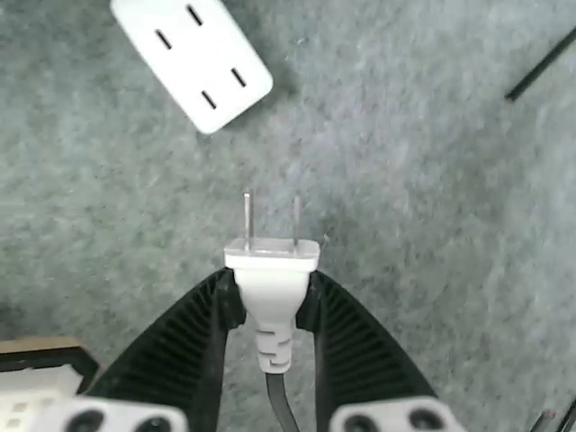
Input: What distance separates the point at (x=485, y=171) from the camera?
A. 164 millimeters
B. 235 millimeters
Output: A. 164 millimeters
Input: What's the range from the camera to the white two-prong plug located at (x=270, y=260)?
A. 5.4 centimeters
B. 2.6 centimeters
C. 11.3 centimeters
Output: C. 11.3 centimeters
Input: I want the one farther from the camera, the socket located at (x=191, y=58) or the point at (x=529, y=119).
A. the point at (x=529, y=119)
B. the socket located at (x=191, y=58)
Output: A. the point at (x=529, y=119)
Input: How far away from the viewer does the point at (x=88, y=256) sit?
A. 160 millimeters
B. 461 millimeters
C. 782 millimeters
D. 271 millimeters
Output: A. 160 millimeters
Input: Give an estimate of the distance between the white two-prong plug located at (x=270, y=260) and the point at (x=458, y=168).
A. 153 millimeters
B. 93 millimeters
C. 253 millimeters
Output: B. 93 millimeters
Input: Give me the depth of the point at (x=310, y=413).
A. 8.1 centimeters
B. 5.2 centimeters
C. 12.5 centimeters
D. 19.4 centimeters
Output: D. 19.4 centimeters
